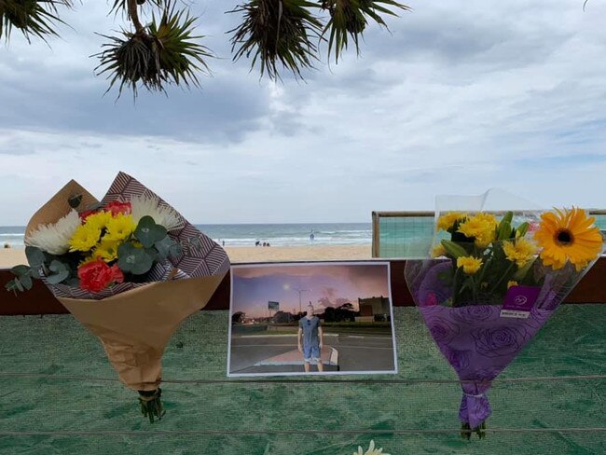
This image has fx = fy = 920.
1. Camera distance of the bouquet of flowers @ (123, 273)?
1.42m
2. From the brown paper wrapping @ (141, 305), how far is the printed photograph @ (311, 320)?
0.60m
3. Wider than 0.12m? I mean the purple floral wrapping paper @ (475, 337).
yes
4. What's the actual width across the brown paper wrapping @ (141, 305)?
0.35m
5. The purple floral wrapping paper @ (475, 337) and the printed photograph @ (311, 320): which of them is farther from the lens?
the printed photograph
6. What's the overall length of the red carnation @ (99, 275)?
0.07m
